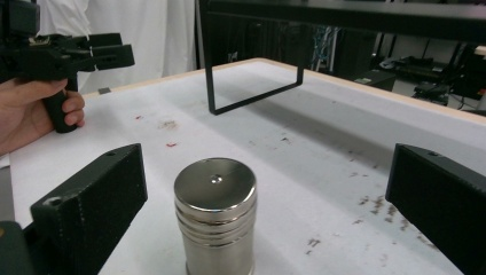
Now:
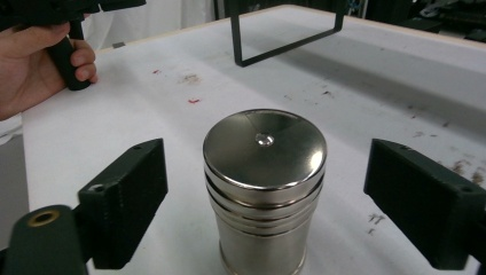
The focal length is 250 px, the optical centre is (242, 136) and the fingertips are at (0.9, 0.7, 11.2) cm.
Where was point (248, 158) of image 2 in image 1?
[204, 191]
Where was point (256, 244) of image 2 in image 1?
[209, 254]
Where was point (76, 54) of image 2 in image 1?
[67, 102]
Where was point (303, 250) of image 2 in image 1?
[251, 265]
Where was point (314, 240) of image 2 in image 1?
[264, 260]
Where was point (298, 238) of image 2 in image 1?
[242, 250]
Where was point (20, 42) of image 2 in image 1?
[21, 94]
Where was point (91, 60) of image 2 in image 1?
[80, 107]
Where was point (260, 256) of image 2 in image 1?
[213, 264]
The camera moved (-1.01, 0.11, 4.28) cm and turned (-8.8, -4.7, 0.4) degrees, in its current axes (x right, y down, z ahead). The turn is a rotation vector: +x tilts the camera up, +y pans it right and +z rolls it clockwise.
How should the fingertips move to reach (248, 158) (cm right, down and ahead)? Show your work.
In image 1: (204, 191)
Lens distortion: small
Without the rotation = (204, 191) rotated by (8.8, 4.7, -0.4) degrees = (226, 152)
Shift in x = 226 − 248 = -22 px
Pixels from centre = 226 − 242 = -16 px
Depth = (focal length × move right − pixels from centre × move ahead) ÷ shift = (250 × (-1.01) − (-16) × 4.28) ÷ (-22) = (-252.5 − (-68.48)) ÷ (-22) = -184.02 ÷ (-22) = 8.4 cm
Right of the camera = (x − centre x) × depth ÷ focal length = (248 − 242) × 8.4 ÷ 250 = 0.2 cm
Down from the camera = (y − centre y) × depth ÷ focal length = (158 − 136) × 8.4 ÷ 250 = 0.7 cm
Offset = (right, down, depth) − fingertips = (0.2, 0.7, 8.4) − (0.9, 0.7, 11.2) = (-0.7, 0.0, -2.8) cm
Between the fingers? maybe
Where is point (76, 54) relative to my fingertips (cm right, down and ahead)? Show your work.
In image 1: (67, 102)
Lens distortion: small
Without the rotation = (67, 102) rotated by (8.8, 4.7, -0.4) degrees = (91, 66)
Shift in x = 91 − 76 = 15 px
Pixels from centre = 91 − 242 = -151 px
Depth = (focal length × move right − pixels from centre × move ahead) ÷ shift = (250 × (-1.01) − (-151) × 4.28) ÷ 15 = (-252.5 − (-646.28)) ÷ 15 = 393.78 ÷ 15 = 26.3 cm
Right of the camera ≈ -17.7 cm
Down from the camera ≈ -8.8 cm
Offset = (right, down, depth) − fingertips = (-17.7, -8.8, 26.3) − (0.9, 0.7, 11.2) = (-18.6, -9.5, 15.1) cm
Between the fingers? no
